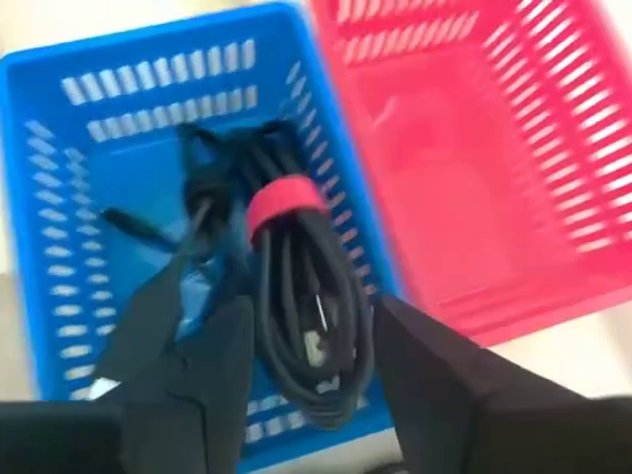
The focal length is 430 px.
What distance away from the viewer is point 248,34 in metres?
0.162

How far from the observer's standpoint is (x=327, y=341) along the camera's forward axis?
129mm

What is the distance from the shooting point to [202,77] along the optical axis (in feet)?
0.566

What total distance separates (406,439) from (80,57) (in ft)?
0.518

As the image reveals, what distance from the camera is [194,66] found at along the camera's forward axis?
0.167 m

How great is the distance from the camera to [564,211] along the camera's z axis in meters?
0.210

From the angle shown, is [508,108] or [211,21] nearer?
[211,21]

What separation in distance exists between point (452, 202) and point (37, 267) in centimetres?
17.5

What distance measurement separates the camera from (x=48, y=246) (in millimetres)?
135

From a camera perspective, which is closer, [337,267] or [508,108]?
[337,267]

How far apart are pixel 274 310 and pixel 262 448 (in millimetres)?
41

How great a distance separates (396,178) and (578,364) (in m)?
0.116

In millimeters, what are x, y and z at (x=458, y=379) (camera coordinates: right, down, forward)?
(22, 22, 68)

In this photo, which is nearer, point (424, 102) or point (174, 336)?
point (174, 336)

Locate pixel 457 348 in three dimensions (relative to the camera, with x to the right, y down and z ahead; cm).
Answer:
(2.5, 2.0, 7.8)

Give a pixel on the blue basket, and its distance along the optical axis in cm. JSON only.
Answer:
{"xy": [57, 198], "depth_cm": 15.0}

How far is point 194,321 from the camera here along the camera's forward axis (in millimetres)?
169

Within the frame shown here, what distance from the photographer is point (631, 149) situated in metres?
0.179
